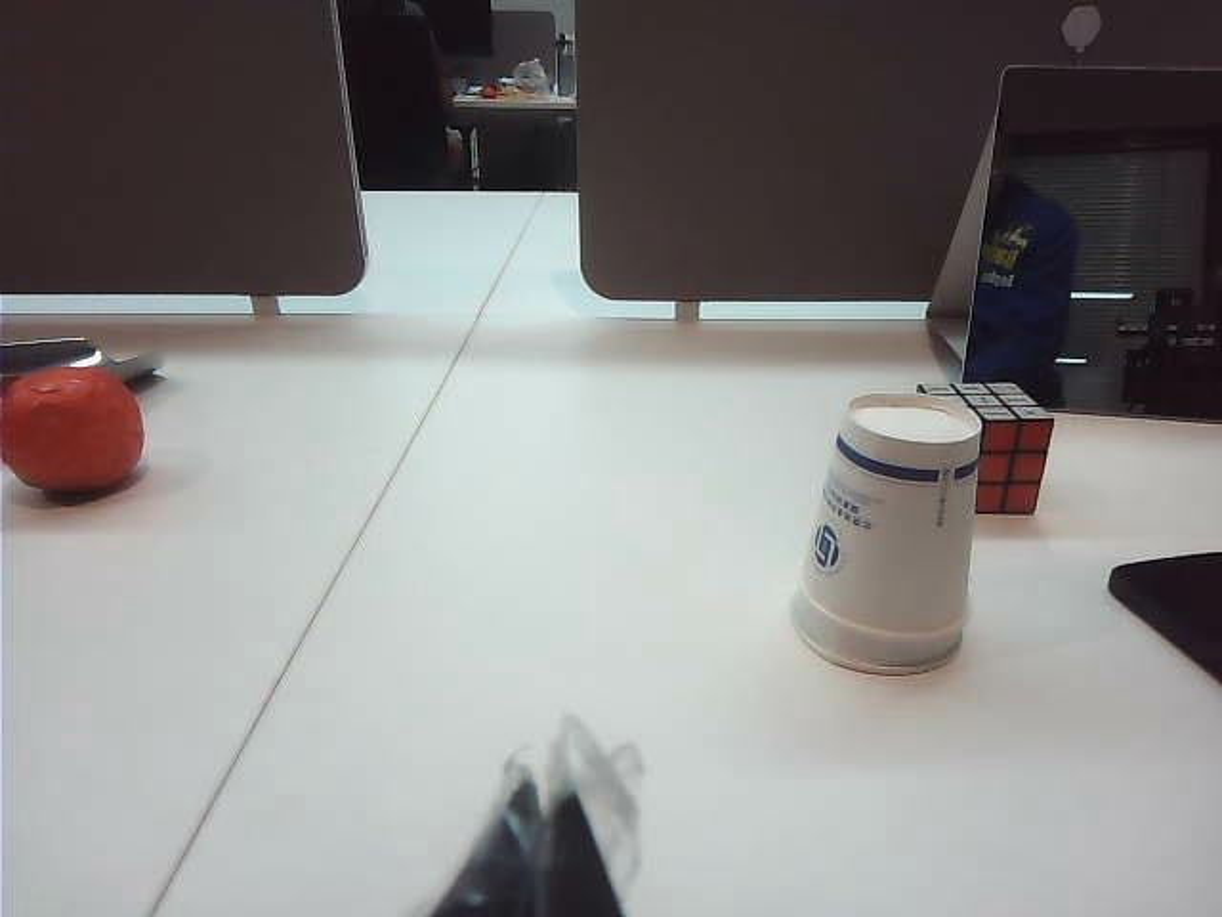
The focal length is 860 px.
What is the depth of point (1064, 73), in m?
0.58
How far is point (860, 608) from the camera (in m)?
0.36
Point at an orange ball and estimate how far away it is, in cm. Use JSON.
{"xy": [71, 426], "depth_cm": 46.6}
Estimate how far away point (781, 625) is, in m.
0.39
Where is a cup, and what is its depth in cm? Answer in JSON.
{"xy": [886, 532], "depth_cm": 34.2}
